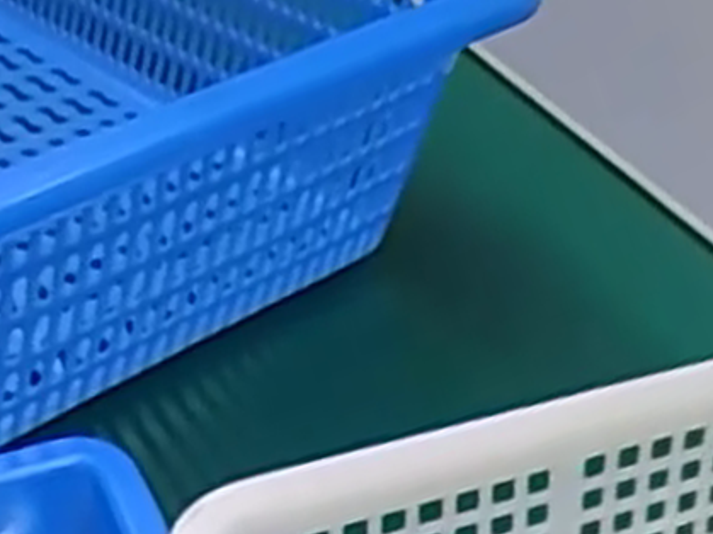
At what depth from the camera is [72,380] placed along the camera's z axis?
44.7 cm

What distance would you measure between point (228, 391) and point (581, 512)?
0.169m

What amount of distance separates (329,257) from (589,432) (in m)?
0.183

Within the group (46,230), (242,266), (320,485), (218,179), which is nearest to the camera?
(320,485)

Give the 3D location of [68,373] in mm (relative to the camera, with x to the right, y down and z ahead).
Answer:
(-95, 35, 442)

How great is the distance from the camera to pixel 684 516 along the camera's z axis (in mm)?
396

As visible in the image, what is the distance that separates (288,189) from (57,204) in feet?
0.435

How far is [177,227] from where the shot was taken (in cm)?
42.6

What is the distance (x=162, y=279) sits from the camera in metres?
0.445

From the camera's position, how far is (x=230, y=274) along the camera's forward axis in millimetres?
479

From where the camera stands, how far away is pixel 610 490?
37.9cm

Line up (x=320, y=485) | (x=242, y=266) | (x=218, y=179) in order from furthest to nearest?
(x=242, y=266) → (x=218, y=179) → (x=320, y=485)

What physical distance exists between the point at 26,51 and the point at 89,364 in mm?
261

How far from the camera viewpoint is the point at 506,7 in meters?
0.472

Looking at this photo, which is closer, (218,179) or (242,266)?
(218,179)

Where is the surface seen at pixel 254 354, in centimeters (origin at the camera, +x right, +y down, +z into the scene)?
(-3.9, 3.3, 51.4)

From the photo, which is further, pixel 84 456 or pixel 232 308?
pixel 232 308

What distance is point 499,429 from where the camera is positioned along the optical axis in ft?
1.181

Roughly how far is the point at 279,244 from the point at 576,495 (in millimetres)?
163

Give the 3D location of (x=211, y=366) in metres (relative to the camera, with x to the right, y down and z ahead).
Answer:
(-0.054, 0.037, 0.499)

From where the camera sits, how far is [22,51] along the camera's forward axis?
658 mm

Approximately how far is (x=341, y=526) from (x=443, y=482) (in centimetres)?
2.9
